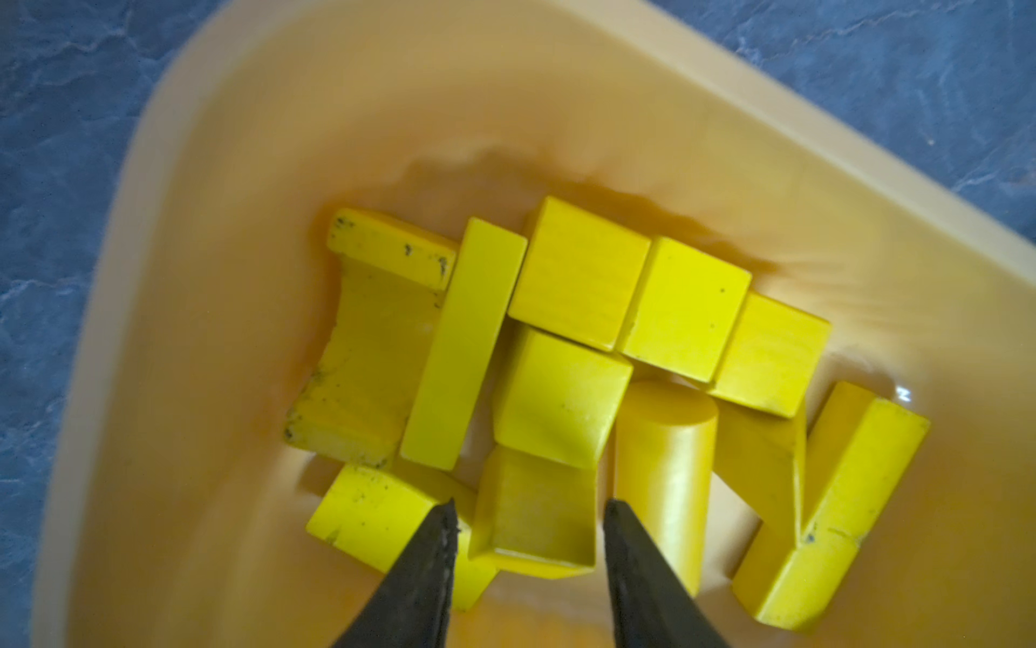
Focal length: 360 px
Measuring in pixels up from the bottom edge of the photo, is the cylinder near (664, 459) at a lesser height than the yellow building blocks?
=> yes
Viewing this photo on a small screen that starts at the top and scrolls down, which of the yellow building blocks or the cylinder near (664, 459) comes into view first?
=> the yellow building blocks
